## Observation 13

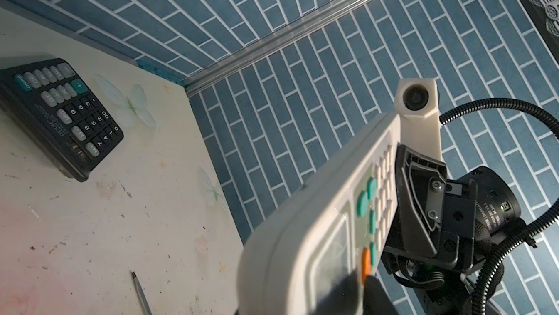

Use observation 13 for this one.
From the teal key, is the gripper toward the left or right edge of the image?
right
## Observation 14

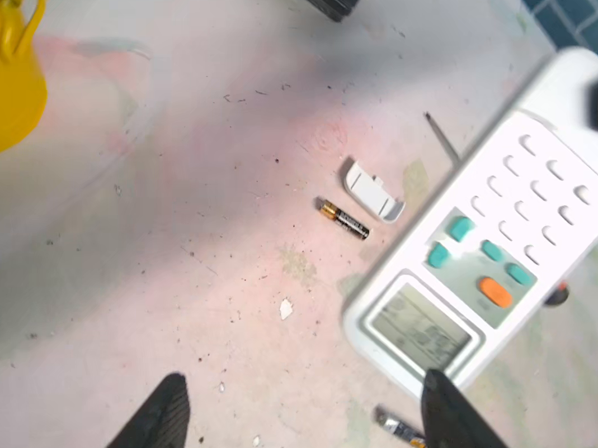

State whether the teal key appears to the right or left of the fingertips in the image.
right
